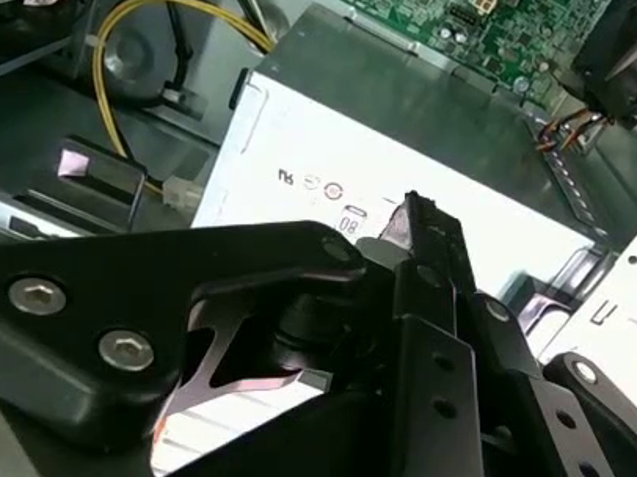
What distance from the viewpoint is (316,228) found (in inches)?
4.66

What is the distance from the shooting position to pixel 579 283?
0.729ft

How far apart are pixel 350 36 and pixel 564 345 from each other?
7.08 inches

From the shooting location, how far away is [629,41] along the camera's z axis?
0.758 feet

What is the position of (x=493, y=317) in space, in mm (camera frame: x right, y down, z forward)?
(33, 15, 114)

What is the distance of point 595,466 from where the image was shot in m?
0.077

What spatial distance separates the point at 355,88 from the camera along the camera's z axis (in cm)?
23.7

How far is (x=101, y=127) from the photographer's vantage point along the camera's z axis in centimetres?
34.1

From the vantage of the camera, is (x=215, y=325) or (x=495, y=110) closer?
(x=215, y=325)

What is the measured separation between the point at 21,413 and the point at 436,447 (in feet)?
0.159

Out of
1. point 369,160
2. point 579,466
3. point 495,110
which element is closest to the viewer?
point 579,466

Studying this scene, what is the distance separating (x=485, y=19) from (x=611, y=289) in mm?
168

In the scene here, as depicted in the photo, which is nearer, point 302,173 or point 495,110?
point 302,173

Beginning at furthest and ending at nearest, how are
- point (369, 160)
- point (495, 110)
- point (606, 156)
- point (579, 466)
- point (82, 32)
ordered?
1. point (82, 32)
2. point (495, 110)
3. point (606, 156)
4. point (369, 160)
5. point (579, 466)

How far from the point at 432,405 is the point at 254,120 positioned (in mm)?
150

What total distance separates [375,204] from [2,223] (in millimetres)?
133

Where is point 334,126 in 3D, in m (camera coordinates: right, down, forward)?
(0.006, -0.037, 0.209)

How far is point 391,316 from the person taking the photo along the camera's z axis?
0.101m

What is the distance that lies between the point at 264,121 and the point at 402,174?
4.9cm

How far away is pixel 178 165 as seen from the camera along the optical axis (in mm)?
341

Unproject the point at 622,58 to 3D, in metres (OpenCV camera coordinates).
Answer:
(0.116, -0.069, 0.230)

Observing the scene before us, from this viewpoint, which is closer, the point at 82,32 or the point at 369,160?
the point at 369,160

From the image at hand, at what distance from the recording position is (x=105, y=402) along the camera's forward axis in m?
0.069
